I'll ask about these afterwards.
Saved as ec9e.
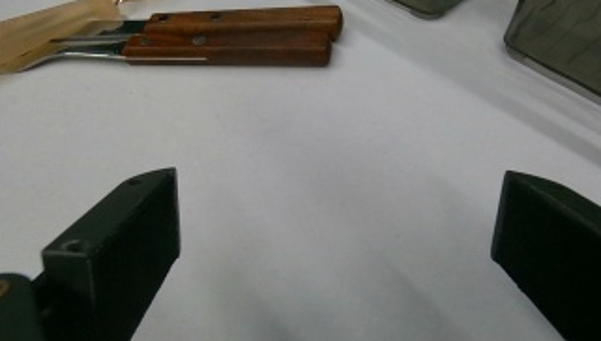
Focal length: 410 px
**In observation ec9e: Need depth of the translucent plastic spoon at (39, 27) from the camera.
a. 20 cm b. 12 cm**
a. 20 cm

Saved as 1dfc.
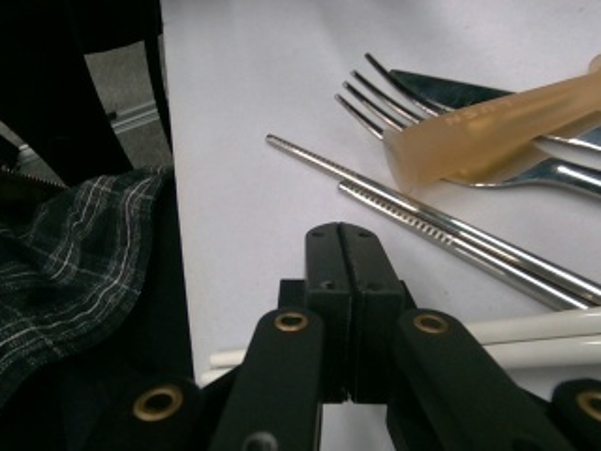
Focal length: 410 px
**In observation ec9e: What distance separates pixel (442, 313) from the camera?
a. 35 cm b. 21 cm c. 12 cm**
c. 12 cm

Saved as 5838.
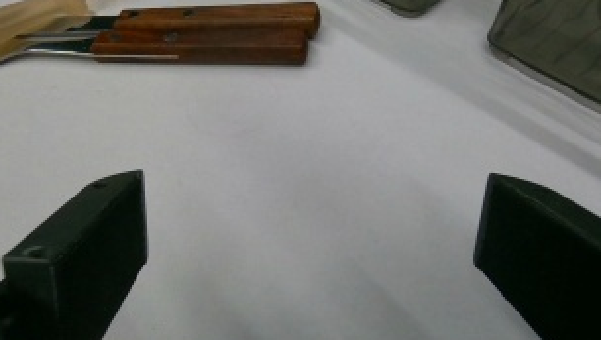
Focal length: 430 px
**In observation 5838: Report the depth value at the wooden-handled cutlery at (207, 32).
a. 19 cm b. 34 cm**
a. 19 cm

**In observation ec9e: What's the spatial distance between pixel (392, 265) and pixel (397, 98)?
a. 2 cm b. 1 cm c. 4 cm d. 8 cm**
d. 8 cm

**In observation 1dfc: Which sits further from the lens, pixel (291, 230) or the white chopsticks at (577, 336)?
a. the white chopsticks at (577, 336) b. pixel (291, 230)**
b. pixel (291, 230)

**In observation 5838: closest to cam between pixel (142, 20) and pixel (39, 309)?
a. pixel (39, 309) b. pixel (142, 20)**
a. pixel (39, 309)

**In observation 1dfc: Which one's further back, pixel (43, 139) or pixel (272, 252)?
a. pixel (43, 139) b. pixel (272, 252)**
a. pixel (43, 139)

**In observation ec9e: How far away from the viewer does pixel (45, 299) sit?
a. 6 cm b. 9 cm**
a. 6 cm

